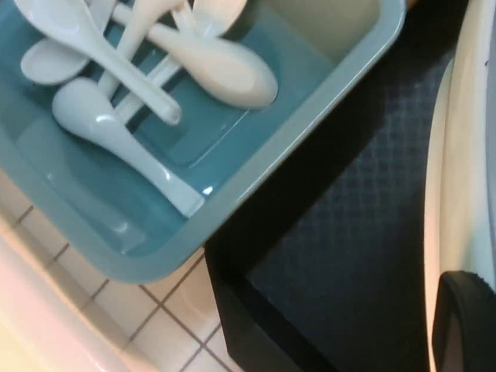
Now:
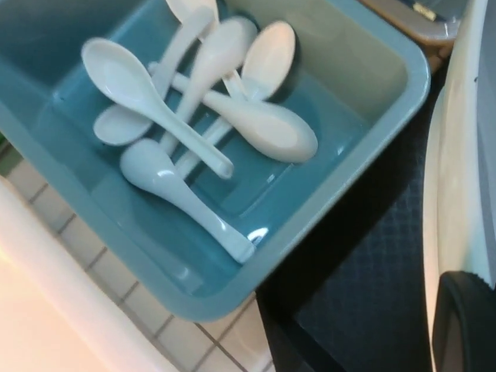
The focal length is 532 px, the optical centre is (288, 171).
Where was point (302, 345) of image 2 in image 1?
[255, 307]
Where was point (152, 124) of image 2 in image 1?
[89, 62]
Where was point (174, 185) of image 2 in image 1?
[114, 131]
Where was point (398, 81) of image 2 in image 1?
[369, 15]
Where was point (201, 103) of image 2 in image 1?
[145, 39]
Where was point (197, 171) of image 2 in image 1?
[141, 116]
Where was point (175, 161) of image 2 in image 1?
[115, 104]
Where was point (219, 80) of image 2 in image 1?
[168, 12]
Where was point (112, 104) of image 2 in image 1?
[43, 38]
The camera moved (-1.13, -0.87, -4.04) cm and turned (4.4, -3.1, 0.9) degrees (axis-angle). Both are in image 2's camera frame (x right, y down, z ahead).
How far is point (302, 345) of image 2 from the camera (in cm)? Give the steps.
In image 1: (255, 307)
Lens distortion: small
With the camera's turn undone = (255, 307) rotated by (-4.4, 3.1, -0.9) degrees = (286, 351)
Shift in x = 286 - 302 = -16 px
Pixels from centre = 286 - 288 = -2 px
Depth = (focal length * move right - pixels from centre * move ahead) / shift = (532 * (-1.13) - (-2) * (-4.04)) / (-16) = (-601.16 - 8.08) / (-16) = -609.24 / (-16) = 38.1 cm
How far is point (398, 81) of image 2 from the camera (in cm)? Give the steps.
In image 1: (369, 15)
Lens distortion: small
With the camera's turn undone = (369, 15) rotated by (-4.4, 3.1, -0.9) degrees = (395, 56)
Shift in y = 56 - 81 = -25 px
Pixels from centre = 56 - 171 = -115 px
Depth = (focal length * move down - pixels from centre * move ahead) / shift = (532 * (-0.87) - (-115) * (-4.04)) / (-25) = (-462.84 - 464.6) / (-25) = -927.44 / (-25) = 37.1 cm
